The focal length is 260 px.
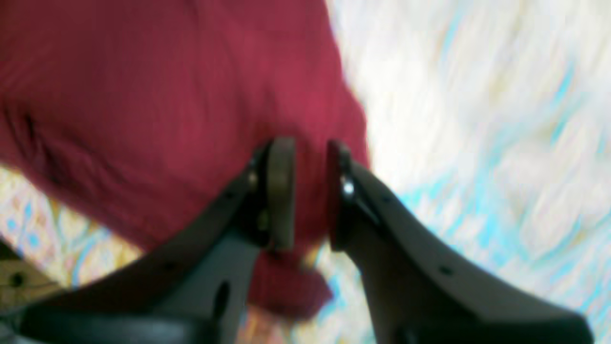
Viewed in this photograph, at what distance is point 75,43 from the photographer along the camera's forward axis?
24.1 centimetres

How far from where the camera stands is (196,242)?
0.07 metres

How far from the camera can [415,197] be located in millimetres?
190

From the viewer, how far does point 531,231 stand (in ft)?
0.58

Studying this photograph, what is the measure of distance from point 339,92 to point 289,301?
0.17 meters

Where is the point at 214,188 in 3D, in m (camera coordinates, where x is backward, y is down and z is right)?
(-0.218, 0.013, -0.076)

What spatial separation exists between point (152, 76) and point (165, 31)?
0.04 metres

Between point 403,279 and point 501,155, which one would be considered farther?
point 501,155

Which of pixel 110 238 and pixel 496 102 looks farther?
pixel 110 238

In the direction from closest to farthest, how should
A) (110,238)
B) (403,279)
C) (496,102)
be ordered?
(403,279)
(496,102)
(110,238)

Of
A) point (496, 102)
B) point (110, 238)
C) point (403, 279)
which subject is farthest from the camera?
point (110, 238)

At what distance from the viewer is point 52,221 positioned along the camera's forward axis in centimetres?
25.0

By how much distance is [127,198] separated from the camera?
231mm

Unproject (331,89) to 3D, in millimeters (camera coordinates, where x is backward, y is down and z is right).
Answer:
(-198, -63, 20)

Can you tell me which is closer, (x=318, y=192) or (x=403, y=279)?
(x=403, y=279)

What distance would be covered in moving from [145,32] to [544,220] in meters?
0.34

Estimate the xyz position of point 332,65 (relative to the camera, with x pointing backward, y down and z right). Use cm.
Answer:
(-19.8, -8.1, 2.1)

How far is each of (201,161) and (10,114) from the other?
0.21 metres

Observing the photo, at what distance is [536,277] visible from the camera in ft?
0.58

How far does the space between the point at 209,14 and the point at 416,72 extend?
0.17 m

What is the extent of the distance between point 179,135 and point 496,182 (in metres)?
0.25

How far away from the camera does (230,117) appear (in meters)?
0.21

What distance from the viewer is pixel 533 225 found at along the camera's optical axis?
0.18 meters
